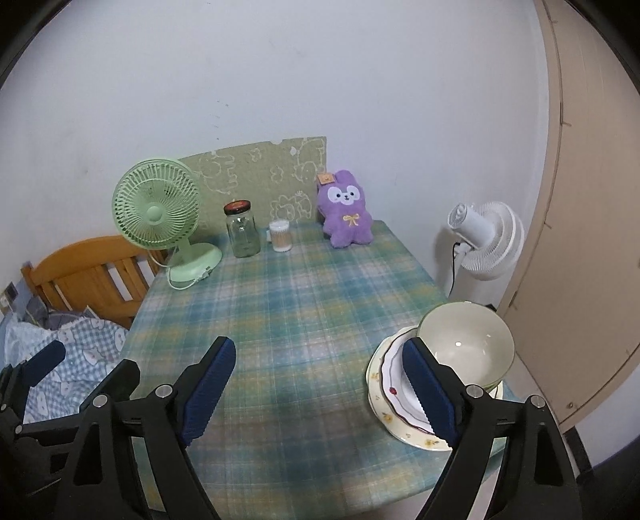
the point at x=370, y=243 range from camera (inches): 26.2
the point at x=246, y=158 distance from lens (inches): 24.2
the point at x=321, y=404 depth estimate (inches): 12.5
